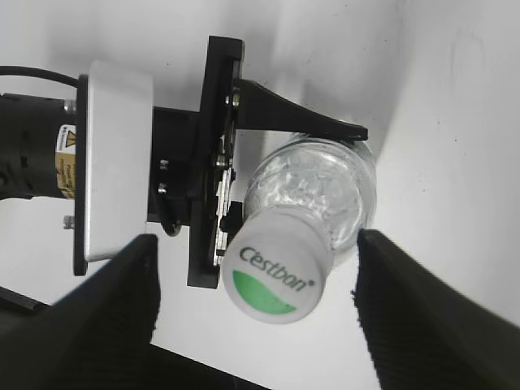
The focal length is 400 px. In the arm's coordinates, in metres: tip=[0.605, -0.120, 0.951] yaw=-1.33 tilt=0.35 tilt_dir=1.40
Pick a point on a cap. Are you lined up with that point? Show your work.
Cap: pixel (279, 275)
Where the gripper would land: (258, 263)
Error right in the picture ≈ 0.007 m
Error up in the picture ≈ -0.001 m
Picture right, in the arm's axes = (cos(yaw), sin(yaw)) = (cos(-1.33), sin(-1.33)) = (0.238, -0.971)
Picture up, in the arm's axes = (-sin(yaw), cos(yaw)) = (0.971, 0.238)
Move = error right × picture right + error up × picture up = 0.007 × (0.238, -0.971) + (-0.001) × (0.971, 0.238) = (0.001, -0.007) m
New position = tip + move = (0.605, -0.120) + (0.001, -0.007) = (0.606, -0.127) m
Length of the move = √(0.001² + (-0.007)²) = 0.007 m
Lined up (within 0.02 m)? 0.007 < 0.02, so yes
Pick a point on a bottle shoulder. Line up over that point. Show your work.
Bottle shoulder: pixel (314, 186)
Where the gripper would land: (258, 263)
Error right in the picture ≈ 0.007 m
Error up in the picture ≈ 0.009 m
Picture right, in the arm's axes = (cos(yaw), sin(yaw)) = (cos(-1.33), sin(-1.33)) = (0.238, -0.971)
Picture up, in the arm's axes = (-sin(yaw), cos(yaw)) = (0.971, 0.238)
Move = error right × picture right + error up × picture up = 0.007 × (0.238, -0.971) + 0.009 × (0.971, 0.238) = (0.010, -0.005) m
New position = tip + move = (0.605, -0.120) + (0.010, -0.005) = (0.615, -0.125) m
Length of the move = √(0.010² + (-0.005)²) = 0.011 m
Lined up before moving (within 0.02 m)? 0.011 < 0.02, so yes
